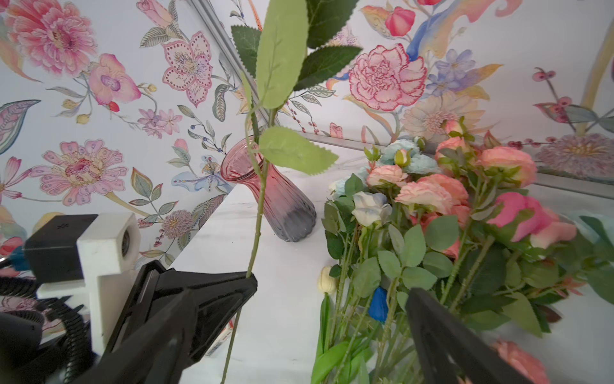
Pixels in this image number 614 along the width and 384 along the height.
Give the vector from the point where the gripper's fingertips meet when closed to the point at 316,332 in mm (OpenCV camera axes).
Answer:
(26, 179, 261)

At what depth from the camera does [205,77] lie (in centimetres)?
62.3

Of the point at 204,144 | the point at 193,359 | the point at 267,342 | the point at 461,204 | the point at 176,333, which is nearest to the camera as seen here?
the point at 176,333

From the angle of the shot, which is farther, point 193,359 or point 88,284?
point 193,359

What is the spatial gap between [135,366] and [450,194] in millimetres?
352

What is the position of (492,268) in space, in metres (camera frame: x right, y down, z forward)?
(0.236, 0.097, 0.262)

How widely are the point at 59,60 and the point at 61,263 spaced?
0.54 meters

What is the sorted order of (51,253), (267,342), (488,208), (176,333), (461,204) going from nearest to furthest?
(176,333)
(51,253)
(488,208)
(461,204)
(267,342)

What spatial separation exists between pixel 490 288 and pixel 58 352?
0.42 m

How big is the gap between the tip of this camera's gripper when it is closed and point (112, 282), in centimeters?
14.1

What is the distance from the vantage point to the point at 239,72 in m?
0.66

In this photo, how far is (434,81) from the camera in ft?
1.18

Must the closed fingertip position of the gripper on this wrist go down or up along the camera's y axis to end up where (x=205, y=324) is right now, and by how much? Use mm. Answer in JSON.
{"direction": "down", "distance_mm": 60}

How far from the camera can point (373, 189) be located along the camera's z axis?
376 millimetres

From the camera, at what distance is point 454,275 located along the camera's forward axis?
0.28 meters

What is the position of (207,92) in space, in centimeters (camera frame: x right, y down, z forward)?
(-27.5, -25.2, 63.7)

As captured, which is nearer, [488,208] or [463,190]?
[488,208]

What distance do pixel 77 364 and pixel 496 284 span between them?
404 millimetres

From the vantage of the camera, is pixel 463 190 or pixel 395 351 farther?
pixel 463 190

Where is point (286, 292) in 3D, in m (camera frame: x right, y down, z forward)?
(-0.027, 0.197, 0.419)

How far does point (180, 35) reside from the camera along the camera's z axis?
21.96 inches

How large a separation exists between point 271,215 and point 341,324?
20.3cm

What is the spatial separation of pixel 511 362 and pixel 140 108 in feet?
2.52

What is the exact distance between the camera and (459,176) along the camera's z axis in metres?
0.36

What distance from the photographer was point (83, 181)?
0.50 meters

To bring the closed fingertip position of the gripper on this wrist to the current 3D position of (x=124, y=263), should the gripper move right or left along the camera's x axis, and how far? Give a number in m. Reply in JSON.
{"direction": "left", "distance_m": 0.117}

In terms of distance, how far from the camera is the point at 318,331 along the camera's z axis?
355mm
